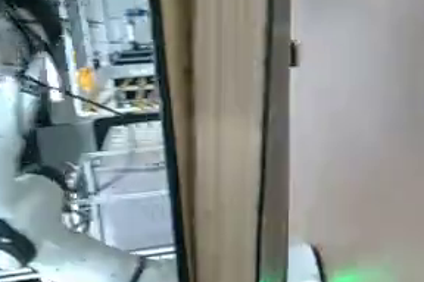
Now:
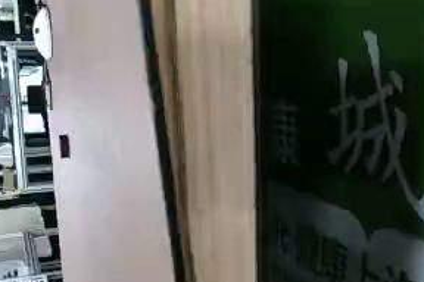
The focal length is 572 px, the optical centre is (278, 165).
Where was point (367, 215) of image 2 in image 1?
out of view
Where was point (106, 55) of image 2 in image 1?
out of view
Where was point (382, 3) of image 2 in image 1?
out of view
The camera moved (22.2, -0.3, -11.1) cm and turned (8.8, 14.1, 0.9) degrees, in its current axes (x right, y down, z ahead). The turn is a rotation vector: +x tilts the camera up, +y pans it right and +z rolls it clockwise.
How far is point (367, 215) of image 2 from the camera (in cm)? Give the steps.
In image 1: out of view, so can't triangulate
Depth by eye ≈ 17.0 cm
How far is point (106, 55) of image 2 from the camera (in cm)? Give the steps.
In image 1: out of view, so can't triangulate
Depth by eye ≈ 78.0 cm
